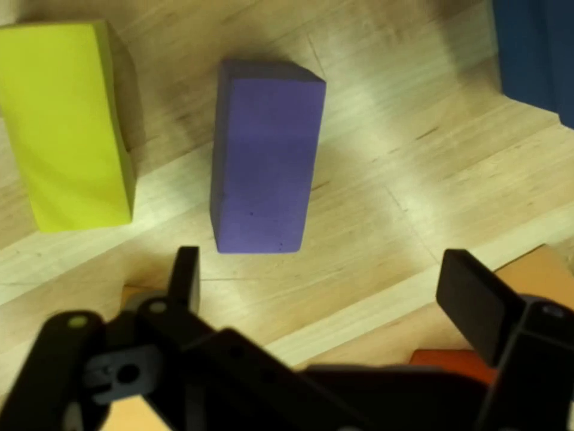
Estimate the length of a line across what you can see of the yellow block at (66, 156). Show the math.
Physical size ≈ 7.6 cm
Edges: (46, 23), (77, 229)
Size in the image = √((77 − 46)² + (229 − 23)²) = 208 px
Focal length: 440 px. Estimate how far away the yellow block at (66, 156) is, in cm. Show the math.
Distance = focal length × physical size / size in the image = 440 × 7.6 / 208 = 16.1 cm
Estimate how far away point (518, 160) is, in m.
0.235
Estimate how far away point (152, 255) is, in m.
0.230
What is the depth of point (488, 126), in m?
0.223
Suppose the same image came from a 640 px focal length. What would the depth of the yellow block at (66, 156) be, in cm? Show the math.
Distance = focal length × physical size / size in the image = 640 × 7.6 / 208 = 23.4 cm
